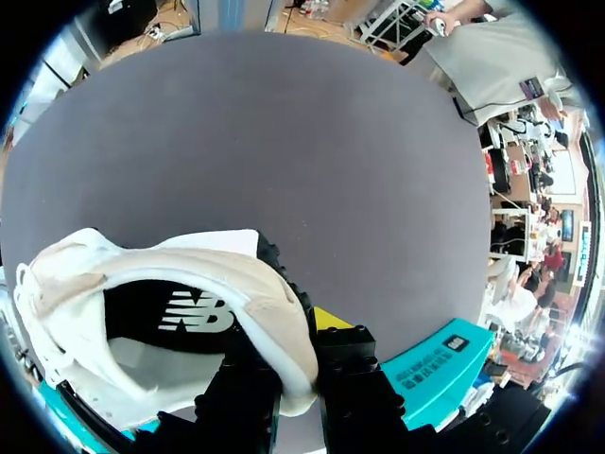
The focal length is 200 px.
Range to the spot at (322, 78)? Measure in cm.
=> That's 25.2 cm.
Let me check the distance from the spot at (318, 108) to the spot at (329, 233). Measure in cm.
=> Just about 18.3 cm.
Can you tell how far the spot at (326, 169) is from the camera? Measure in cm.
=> It's roughly 25.9 cm from the lens.
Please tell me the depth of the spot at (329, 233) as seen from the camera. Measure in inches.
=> The depth is 10.4 in.
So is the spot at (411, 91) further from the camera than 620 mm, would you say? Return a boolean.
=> false
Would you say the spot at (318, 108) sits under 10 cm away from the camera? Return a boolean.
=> false
